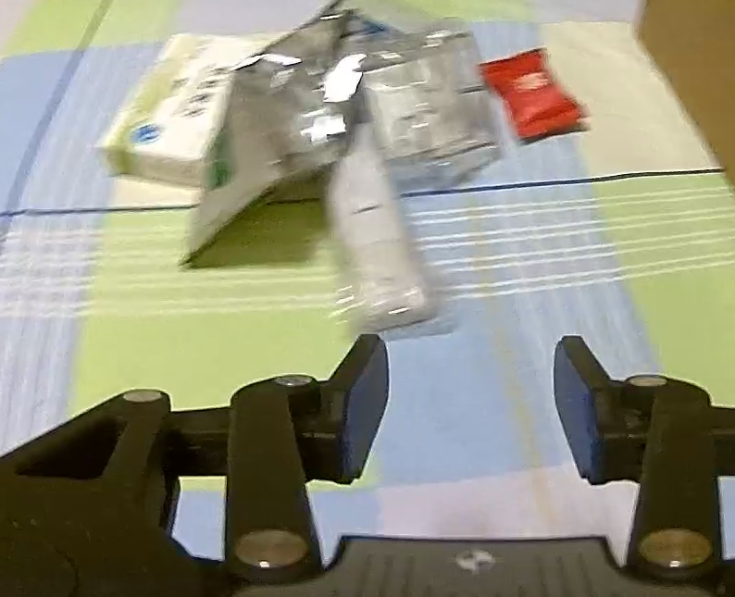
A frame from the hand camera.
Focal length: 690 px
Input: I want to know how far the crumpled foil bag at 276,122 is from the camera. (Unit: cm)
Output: The depth is 37.2 centimetres.
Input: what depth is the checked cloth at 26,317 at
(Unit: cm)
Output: I'd say 35.1 centimetres.
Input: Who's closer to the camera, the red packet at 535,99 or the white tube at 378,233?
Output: The nearer one is the white tube.
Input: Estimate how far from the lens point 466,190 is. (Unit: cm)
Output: About 39.7 centimetres from the camera.
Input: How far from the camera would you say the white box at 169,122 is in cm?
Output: Approximately 39.9 centimetres.
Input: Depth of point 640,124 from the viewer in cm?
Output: Roughly 42.8 centimetres from the viewpoint.
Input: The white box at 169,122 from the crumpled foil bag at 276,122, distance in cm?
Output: About 7.5 centimetres.
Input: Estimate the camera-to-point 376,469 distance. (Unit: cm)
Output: I'd estimate 30.4 centimetres.
